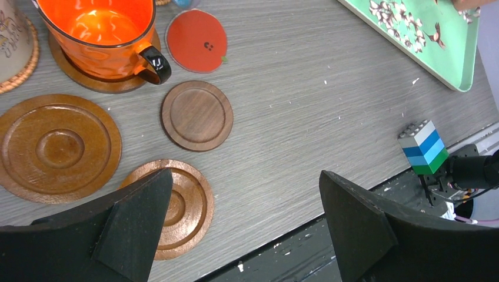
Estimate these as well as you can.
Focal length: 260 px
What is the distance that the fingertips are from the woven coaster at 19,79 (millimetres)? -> About 254 millimetres.
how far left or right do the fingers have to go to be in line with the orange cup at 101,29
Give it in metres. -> 0.154 metres to the left.
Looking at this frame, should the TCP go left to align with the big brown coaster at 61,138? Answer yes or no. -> Yes.
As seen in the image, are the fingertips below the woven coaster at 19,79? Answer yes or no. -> Yes.
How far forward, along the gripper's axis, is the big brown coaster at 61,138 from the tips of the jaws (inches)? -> About 3.3 inches.
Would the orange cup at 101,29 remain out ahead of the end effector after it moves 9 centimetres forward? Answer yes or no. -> Yes.
